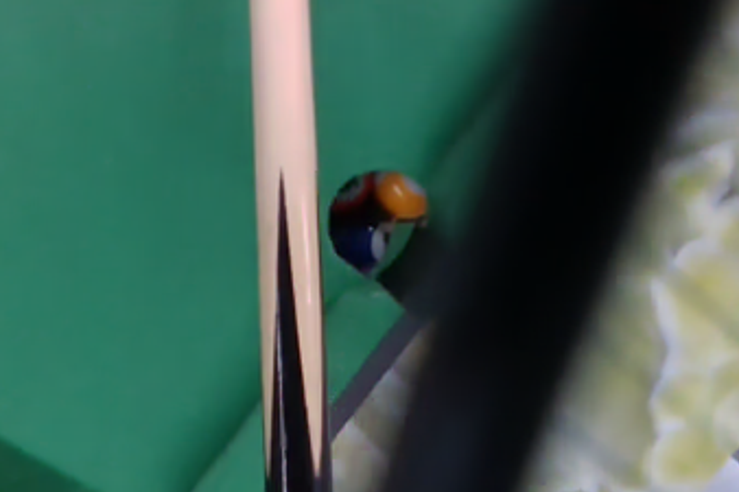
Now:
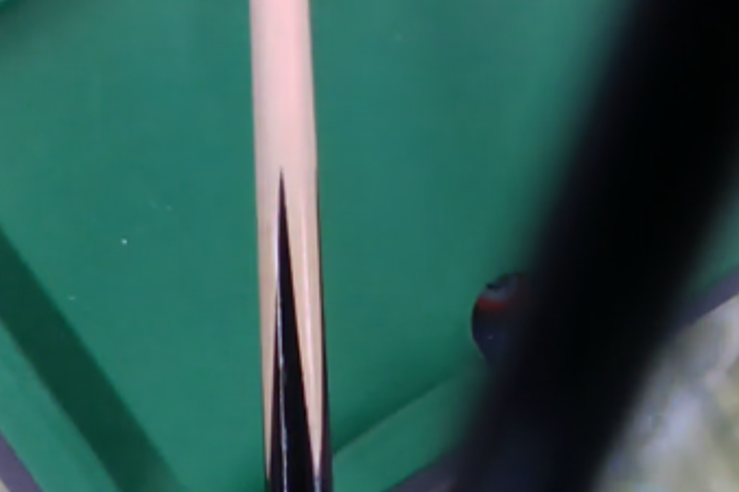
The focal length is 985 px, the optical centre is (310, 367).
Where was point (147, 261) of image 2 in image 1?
out of view
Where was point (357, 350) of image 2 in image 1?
[231, 313]
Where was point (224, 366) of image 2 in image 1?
[106, 378]
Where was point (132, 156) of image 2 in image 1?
out of view
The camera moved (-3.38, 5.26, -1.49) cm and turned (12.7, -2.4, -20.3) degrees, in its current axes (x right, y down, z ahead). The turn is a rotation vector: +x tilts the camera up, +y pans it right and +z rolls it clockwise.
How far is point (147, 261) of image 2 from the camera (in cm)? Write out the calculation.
Same point in image 1: out of view, so can't triangulate
Depth ≈ 32.2 cm
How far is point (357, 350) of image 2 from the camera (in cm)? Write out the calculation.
Same point in image 1: (231, 313)
Lens distortion: small
With the camera's turn undone = (231, 313) rotated by (-12.7, 2.4, 20.3) degrees = (256, 511)
Parallax in y = 511 - 350 = 161 px
Pixels from centre = 511 - 367 = 144 px
Depth = (focal length × move down - pixels from centre × move ahead) / parallax = (985 × 5.26 - 144 × (-1.49)) / 161 = (5181.1 - (-214.56)) / 161 = 5395.66 / 161 = 33.5 cm
